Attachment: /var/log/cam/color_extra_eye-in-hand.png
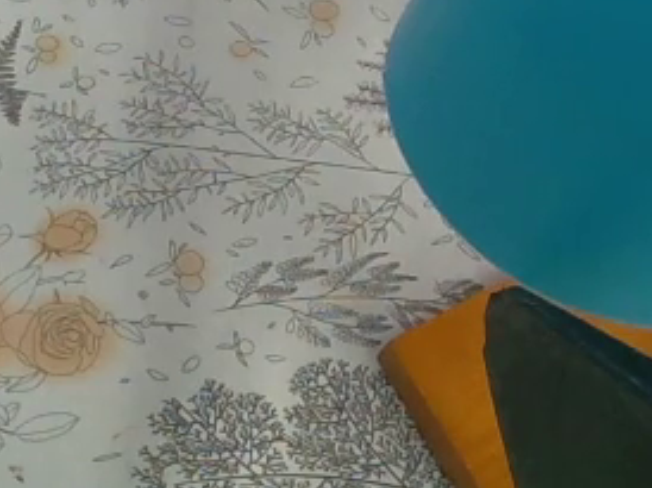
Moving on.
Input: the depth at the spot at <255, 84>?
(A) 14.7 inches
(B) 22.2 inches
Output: A
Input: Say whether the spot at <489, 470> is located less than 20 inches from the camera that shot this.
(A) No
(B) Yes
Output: B
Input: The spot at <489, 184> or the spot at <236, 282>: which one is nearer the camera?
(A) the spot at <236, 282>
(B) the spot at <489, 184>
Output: B
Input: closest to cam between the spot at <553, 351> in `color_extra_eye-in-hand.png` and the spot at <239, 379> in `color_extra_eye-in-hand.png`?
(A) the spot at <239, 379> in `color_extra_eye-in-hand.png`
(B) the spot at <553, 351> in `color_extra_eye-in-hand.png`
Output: B
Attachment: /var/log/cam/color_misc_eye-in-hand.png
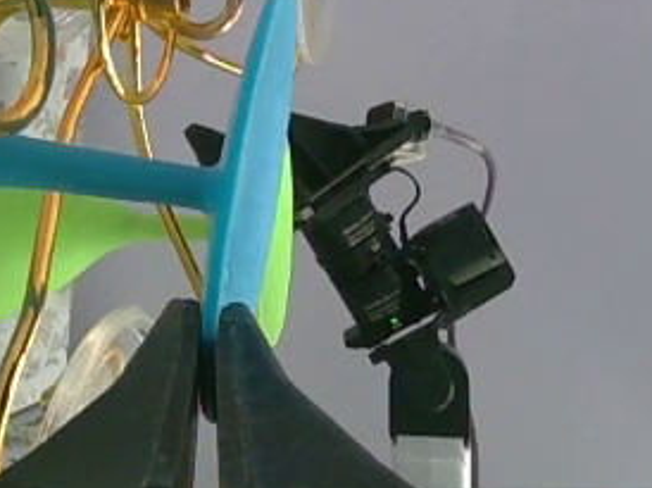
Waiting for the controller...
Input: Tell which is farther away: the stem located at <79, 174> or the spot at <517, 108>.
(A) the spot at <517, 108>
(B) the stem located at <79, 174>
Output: A
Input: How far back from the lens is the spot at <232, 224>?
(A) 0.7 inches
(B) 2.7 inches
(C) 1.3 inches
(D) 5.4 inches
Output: D
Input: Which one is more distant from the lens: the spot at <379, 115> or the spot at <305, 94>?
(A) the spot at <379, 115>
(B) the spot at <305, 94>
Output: B
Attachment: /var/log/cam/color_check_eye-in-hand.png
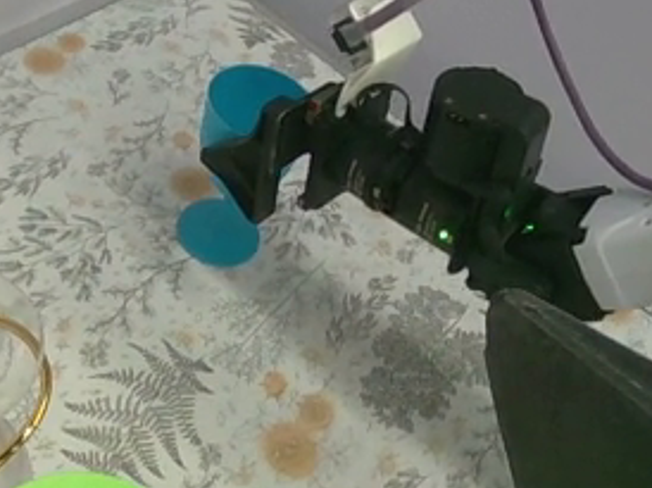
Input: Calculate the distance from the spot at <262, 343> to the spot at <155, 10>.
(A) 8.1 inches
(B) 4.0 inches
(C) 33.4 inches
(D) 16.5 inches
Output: D
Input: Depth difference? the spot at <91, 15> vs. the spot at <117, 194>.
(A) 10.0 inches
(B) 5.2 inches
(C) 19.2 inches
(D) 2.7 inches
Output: B
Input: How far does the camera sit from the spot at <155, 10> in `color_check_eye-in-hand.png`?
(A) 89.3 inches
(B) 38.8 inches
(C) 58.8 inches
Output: B
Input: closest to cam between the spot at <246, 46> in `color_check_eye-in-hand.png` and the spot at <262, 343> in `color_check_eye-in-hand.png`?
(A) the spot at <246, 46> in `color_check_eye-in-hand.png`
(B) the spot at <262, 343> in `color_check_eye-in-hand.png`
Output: B
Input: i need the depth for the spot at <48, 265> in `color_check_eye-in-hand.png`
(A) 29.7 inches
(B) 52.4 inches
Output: A
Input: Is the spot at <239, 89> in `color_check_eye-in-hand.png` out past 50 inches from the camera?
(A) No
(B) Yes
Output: A
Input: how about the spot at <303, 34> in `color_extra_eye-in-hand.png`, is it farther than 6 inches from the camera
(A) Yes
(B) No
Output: A
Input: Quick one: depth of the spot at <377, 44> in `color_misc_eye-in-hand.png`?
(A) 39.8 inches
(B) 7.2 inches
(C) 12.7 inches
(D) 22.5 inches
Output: A
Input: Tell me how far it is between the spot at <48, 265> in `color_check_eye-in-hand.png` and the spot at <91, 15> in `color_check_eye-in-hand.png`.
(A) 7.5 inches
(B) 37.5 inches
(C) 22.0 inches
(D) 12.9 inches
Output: D
